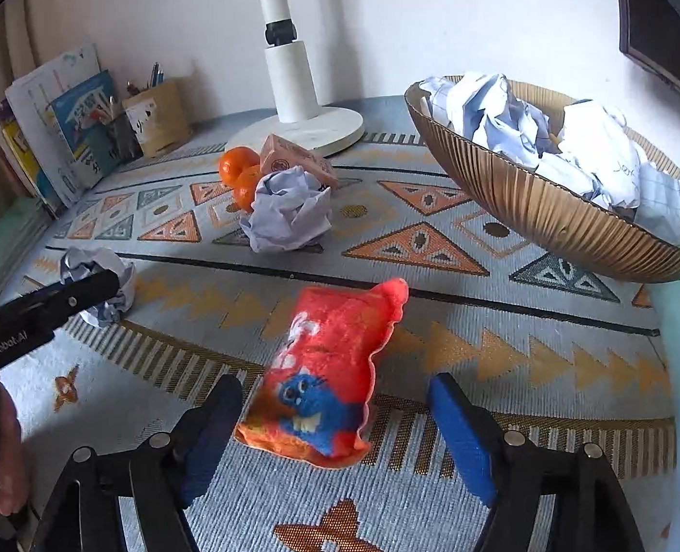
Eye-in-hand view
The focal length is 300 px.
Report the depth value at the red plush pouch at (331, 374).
4.0 inches

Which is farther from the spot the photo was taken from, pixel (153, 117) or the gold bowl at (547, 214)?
Pixel (153, 117)

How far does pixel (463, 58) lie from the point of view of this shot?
10.3 inches

